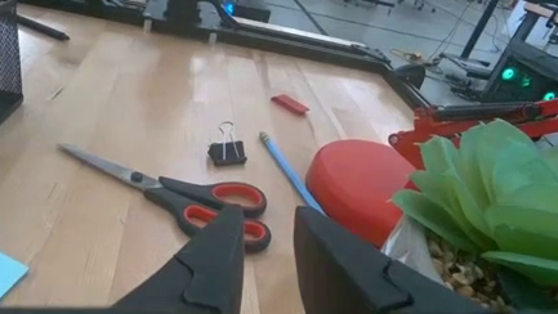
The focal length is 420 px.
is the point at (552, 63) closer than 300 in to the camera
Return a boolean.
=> True
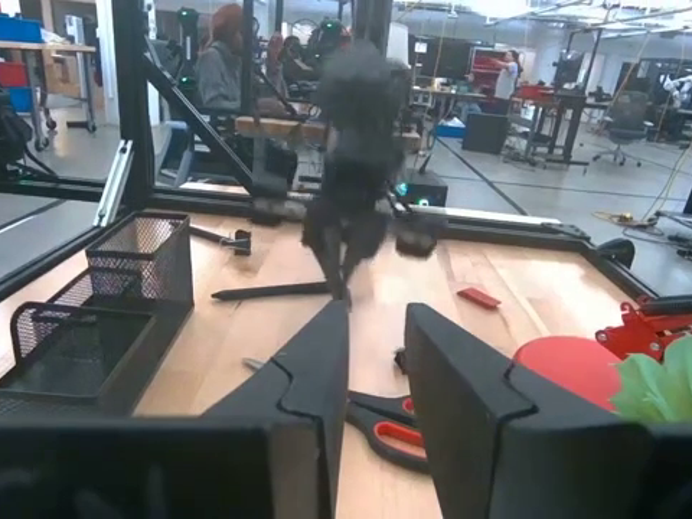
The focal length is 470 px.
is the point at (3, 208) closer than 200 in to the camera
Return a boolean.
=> True
